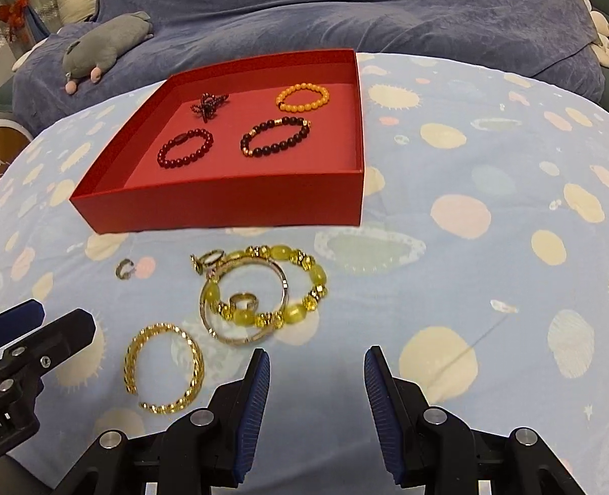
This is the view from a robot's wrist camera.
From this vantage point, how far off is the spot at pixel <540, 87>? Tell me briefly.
36.2 centimetres or so.
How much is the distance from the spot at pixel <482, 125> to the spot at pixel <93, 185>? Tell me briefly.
Best guess: 40.0 centimetres.
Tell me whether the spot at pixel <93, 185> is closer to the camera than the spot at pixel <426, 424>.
nope
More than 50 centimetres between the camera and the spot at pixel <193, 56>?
yep
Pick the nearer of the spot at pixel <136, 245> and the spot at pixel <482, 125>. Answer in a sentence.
That's the spot at pixel <136, 245>.
